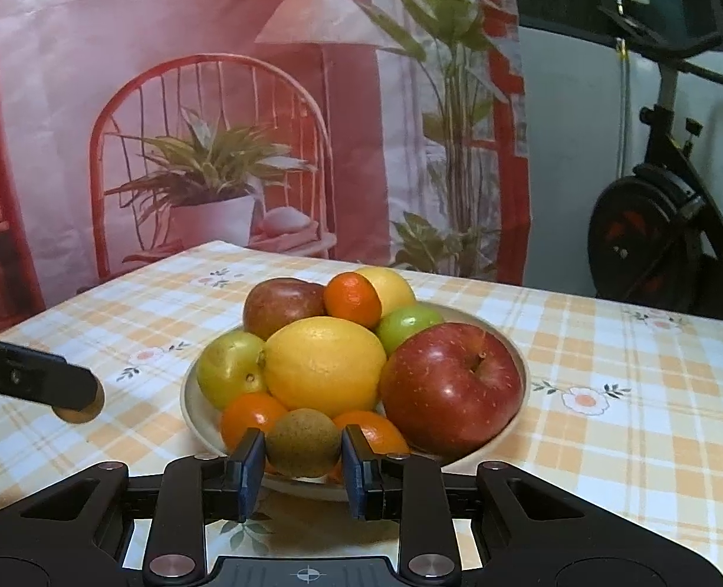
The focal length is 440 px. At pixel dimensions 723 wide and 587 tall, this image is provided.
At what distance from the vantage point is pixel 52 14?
461 millimetres

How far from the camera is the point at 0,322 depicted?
1.824 feet

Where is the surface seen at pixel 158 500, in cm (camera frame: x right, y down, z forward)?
(-3.8, 3.9, 7.0)

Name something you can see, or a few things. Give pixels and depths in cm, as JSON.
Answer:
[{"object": "lemon", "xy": [324, 366], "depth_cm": 20.5}, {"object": "tangerine", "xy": [251, 411], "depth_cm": 19.2}, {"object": "big red apple", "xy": [450, 388], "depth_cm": 17.7}]

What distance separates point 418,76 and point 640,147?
1.059 metres

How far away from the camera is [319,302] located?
26.2cm

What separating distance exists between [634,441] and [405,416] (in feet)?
0.457

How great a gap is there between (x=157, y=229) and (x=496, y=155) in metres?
0.711

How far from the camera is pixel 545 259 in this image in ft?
4.845

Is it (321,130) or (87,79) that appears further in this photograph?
(321,130)

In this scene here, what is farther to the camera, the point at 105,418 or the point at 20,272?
the point at 20,272

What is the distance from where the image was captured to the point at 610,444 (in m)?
0.202

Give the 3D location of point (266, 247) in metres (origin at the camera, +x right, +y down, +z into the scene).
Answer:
(-0.163, -0.081, 0.754)

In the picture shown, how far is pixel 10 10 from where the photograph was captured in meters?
0.419

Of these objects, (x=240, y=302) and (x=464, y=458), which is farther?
(x=240, y=302)

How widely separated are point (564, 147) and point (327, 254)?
1044 millimetres

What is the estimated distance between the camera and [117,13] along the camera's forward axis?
51.4cm

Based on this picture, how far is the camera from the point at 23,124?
49.7cm
